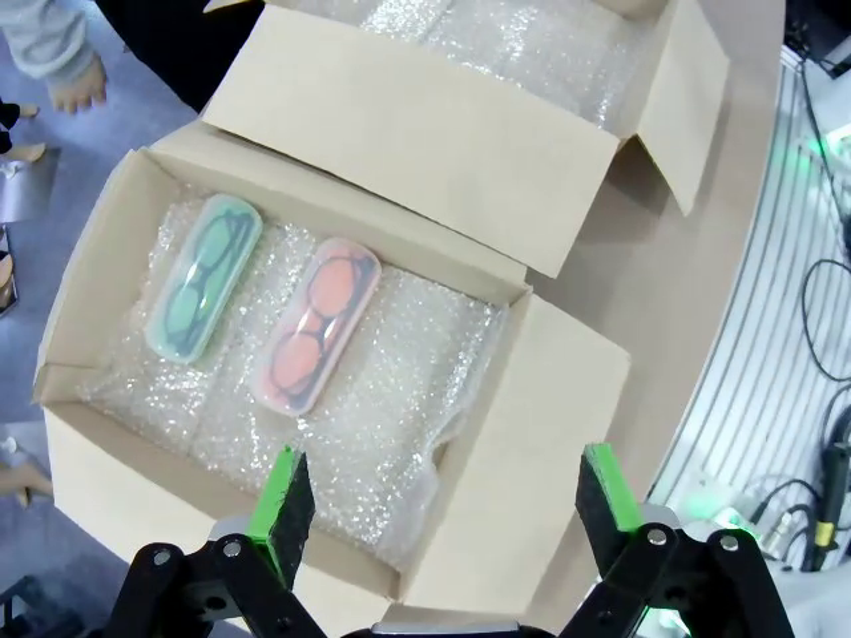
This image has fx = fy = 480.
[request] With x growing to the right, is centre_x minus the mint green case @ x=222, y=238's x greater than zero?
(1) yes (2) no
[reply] 1
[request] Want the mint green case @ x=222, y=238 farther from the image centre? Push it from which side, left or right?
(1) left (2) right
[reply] 2
